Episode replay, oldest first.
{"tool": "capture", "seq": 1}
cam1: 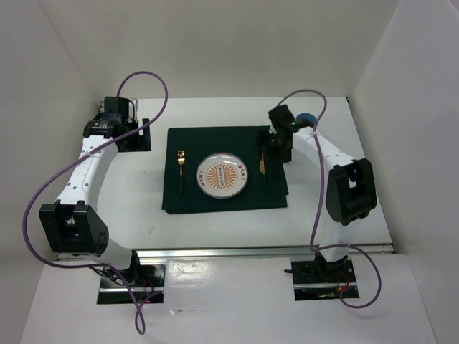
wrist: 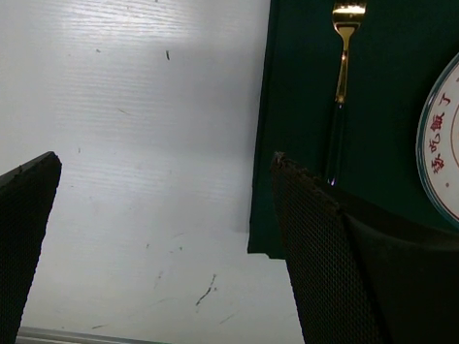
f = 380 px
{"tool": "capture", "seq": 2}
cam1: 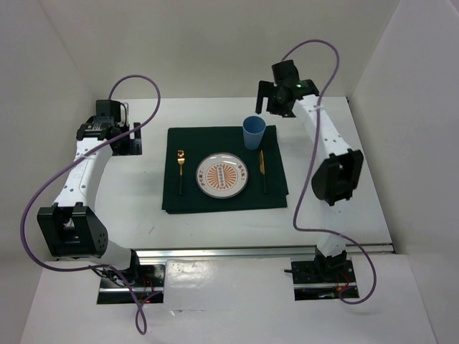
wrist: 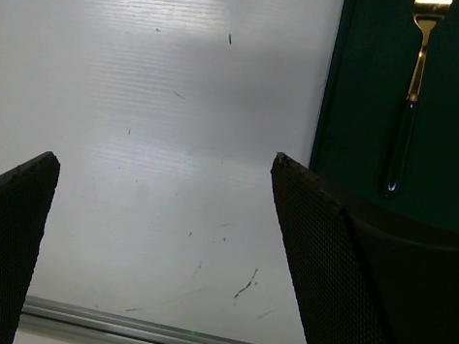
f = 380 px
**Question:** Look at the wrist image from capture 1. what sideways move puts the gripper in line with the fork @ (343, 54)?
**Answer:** 14 cm to the right

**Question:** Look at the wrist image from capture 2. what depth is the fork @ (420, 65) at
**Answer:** 28 cm

